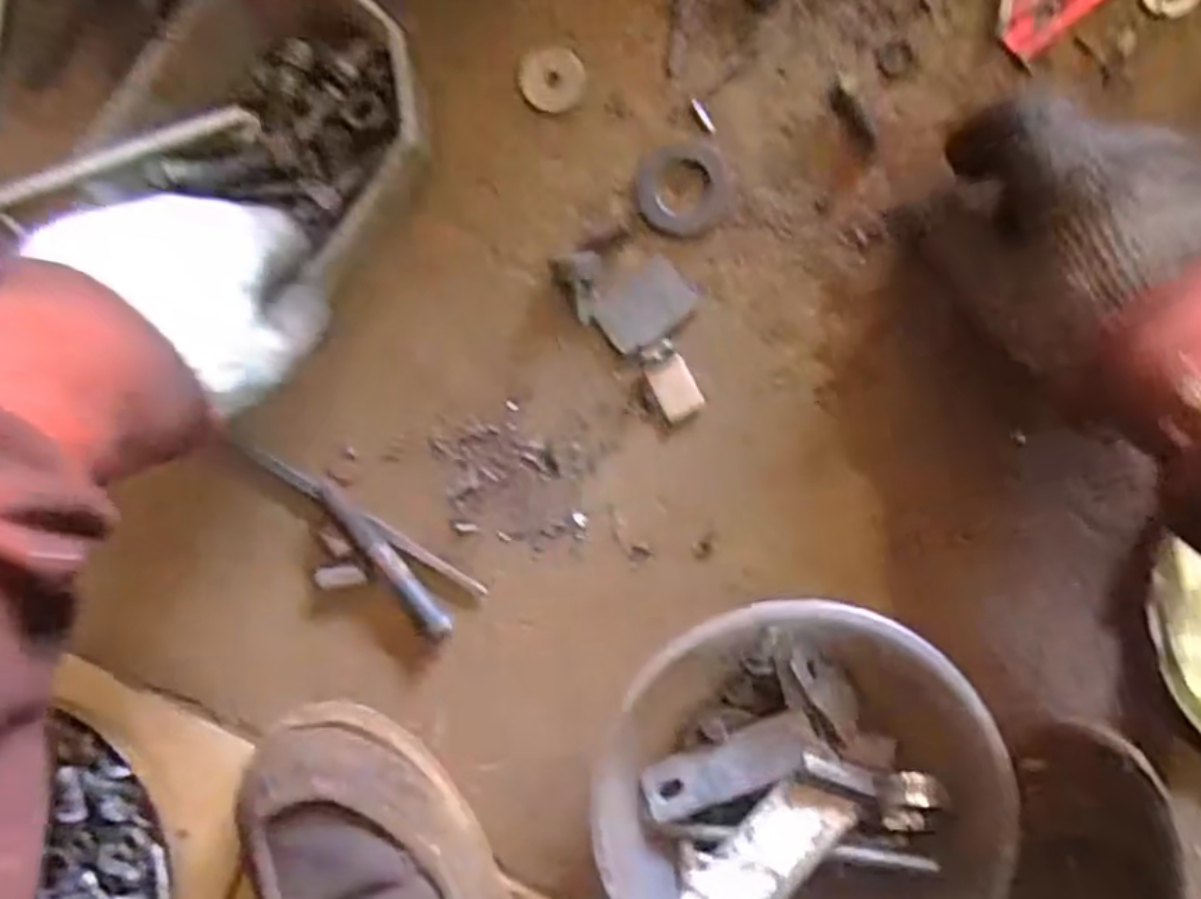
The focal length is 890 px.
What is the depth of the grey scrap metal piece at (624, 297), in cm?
44.5
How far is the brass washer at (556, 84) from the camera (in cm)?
43.8
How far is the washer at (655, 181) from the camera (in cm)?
43.4
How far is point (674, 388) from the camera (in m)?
0.443
